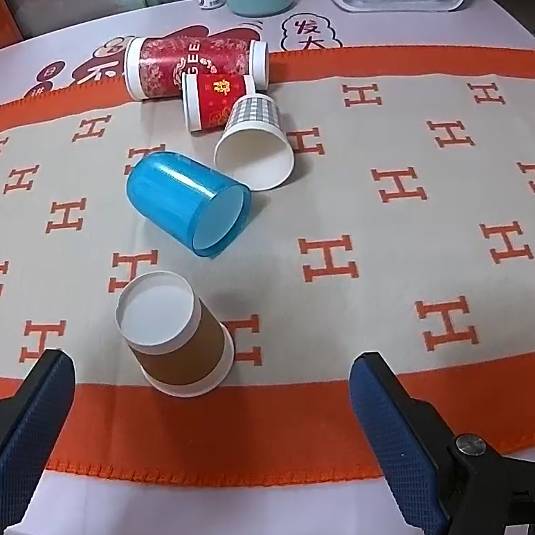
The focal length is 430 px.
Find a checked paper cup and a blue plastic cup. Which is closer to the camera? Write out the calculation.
Checked paper cup: pixel (255, 142), depth ≈ 39.4 cm
Blue plastic cup: pixel (190, 205), depth ≈ 35.1 cm
Depths: 35.1 < 39.4
Answer: blue plastic cup
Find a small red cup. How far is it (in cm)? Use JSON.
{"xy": [210, 98], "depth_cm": 44.4}
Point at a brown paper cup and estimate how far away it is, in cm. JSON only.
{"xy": [175, 343], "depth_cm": 26.1}
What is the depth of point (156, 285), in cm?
28.2
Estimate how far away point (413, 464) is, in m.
0.080
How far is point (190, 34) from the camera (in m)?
0.661
